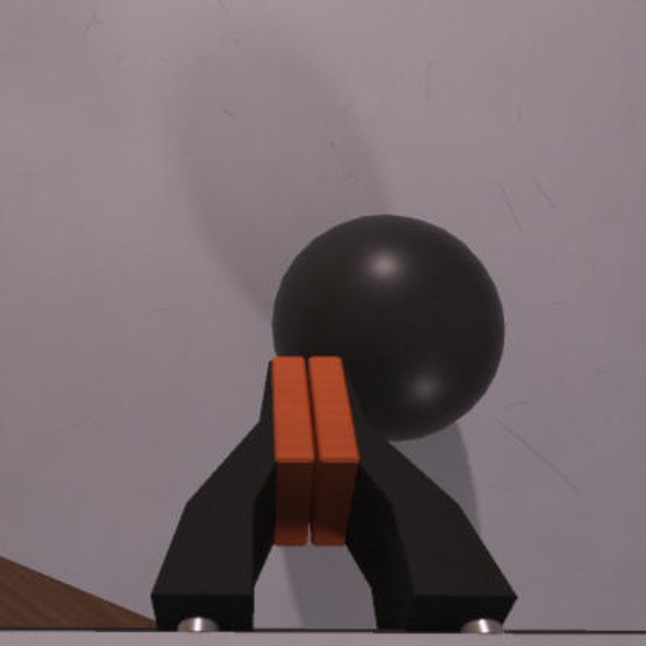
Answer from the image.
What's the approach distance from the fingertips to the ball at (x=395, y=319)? 2.0 cm.
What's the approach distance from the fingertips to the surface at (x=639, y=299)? 8.9 cm.
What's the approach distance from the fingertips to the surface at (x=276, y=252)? 8.3 cm.
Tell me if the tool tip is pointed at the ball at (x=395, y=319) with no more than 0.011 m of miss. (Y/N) N.
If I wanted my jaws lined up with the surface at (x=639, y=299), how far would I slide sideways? Right: 14.0 cm.
